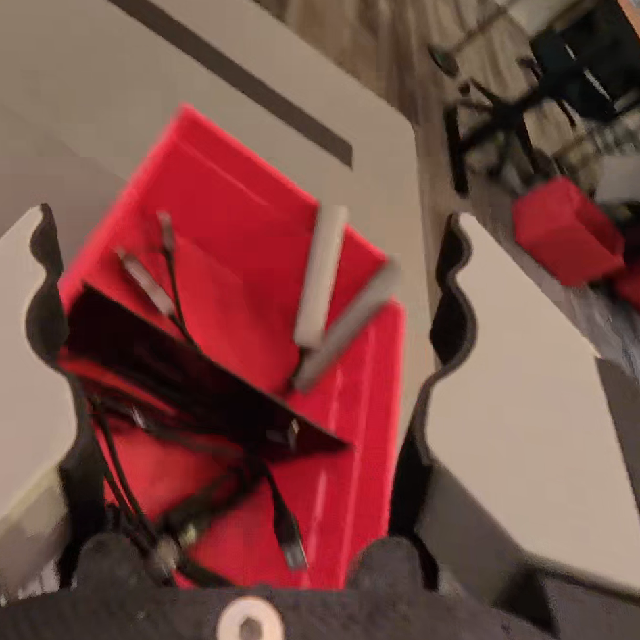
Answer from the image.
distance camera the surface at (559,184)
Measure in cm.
264.9 centimeters
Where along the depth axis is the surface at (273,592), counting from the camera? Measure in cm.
5.6 centimeters
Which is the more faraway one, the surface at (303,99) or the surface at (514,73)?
the surface at (514,73)
